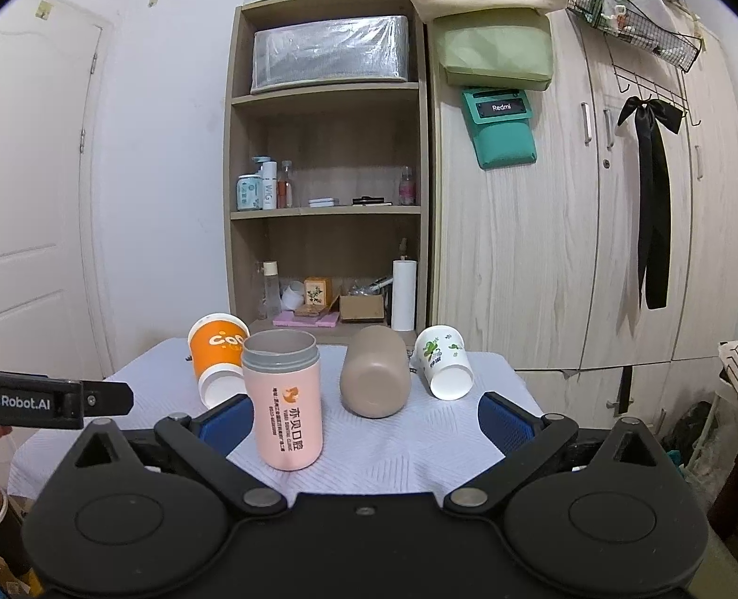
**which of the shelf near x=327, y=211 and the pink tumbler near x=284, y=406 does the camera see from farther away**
That would be the shelf.

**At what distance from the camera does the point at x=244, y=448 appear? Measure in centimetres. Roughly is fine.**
Estimated at 30 cm.

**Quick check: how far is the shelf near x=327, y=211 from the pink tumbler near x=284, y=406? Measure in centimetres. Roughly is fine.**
Roughly 61 cm.

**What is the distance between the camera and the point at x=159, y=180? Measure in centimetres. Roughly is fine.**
Roughly 114 cm from the viewpoint.

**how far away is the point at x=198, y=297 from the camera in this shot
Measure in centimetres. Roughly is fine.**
The depth is 124 cm.

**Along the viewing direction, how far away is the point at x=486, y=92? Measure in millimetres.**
It's roughly 600 mm from the lens.

